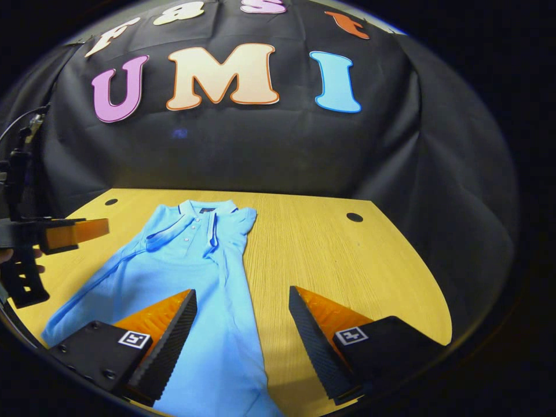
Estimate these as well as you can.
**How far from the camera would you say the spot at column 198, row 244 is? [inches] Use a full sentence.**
The spot at column 198, row 244 has a depth from the camera of 14.0 inches.

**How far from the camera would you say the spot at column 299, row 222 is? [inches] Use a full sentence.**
The spot at column 299, row 222 has a depth from the camera of 19.2 inches.

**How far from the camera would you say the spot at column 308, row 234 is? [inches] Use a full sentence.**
The spot at column 308, row 234 has a depth from the camera of 17.3 inches.

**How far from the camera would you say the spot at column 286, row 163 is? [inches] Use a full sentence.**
The spot at column 286, row 163 has a depth from the camera of 23.2 inches.

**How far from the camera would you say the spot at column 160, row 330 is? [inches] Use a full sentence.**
The spot at column 160, row 330 has a depth from the camera of 2.5 inches.

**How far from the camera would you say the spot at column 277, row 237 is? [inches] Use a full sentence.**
The spot at column 277, row 237 has a depth from the camera of 16.5 inches.

